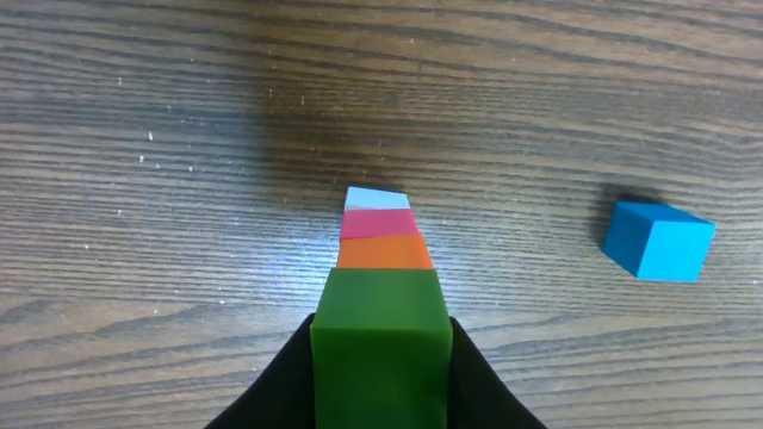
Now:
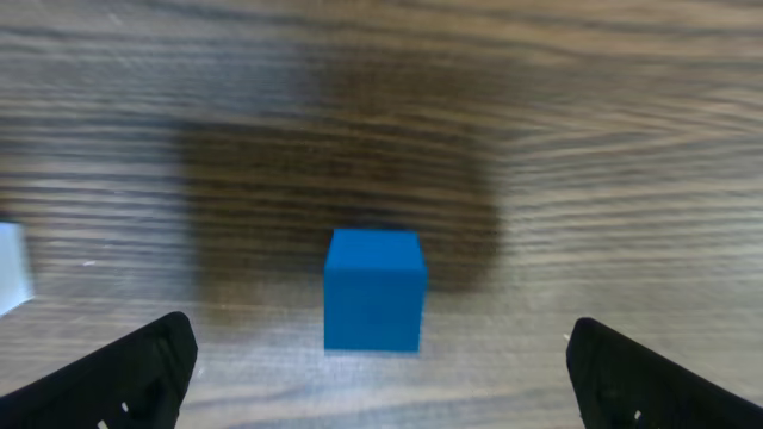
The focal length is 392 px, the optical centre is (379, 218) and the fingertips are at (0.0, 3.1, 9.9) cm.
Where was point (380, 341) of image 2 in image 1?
[676, 272]
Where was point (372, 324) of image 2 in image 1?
[675, 260]
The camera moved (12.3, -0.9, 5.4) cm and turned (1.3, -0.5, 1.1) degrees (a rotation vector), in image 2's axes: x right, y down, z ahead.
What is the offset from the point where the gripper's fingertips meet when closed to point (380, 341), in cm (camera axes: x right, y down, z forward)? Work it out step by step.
Match in image 1: (676, 272)
Lens distortion: small
Corrected for the turn = (676, 272) rotated by (-1.3, 0.5, -1.1) degrees = (683, 276)
Shift in x = 683 - 380 = 303 px
Pixels from centre = 683 - 379 = 304 px
Depth = (focal length * move right - pixels from centre * move ahead) / shift = (392 * 12.3 - 304 * 5.4) / 303 = (4821.6 - 1641.6) / 303 = 3180 / 303 = 10.5 cm
Right of the camera = (x - centre x) * depth / focal length = (380 - 379) * 10.5 / 392 = 0.0 cm
Down from the camera = (y - centre y) * depth / focal length = (341 - 218) * 10.5 / 392 = 3.3 cm
Offset = (right, down, depth) - fingertips = (0.0, 3.3, 10.5) - (0.0, 3.1, 9.9) = (0.0, 0.2, 0.6) cm
Between the fingers? yes
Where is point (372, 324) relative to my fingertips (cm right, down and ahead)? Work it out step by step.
Match in image 1: (675, 260)
Lens distortion: small
Corrected for the turn = (675, 260) rotated by (-1.3, 0.5, -1.1) degrees = (682, 264)
Shift in x = 682 - 372 = 310 px
Pixels from centre = 682 - 379 = 303 px
Depth = (focal length * move right - pixels from centre * move ahead) / shift = (392 * 12.3 - 303 * 5.4) / 310 = (4821.6 - 1636.2) / 310 = 3185.4 / 310 = 10.3 cm
Right of the camera = (x - centre x) * depth / focal length = (372 - 379) * 10.3 / 392 = -0.2 cm
Down from the camera = (y - centre y) * depth / focal length = (324 - 218) * 10.3 / 392 = 2.8 cm
Offset = (right, down, depth) - fingertips = (-0.2, 2.8, 10.3) - (0.0, 3.1, 9.9) = (-0.2, -0.3, 0.4) cm
Between the fingers? yes
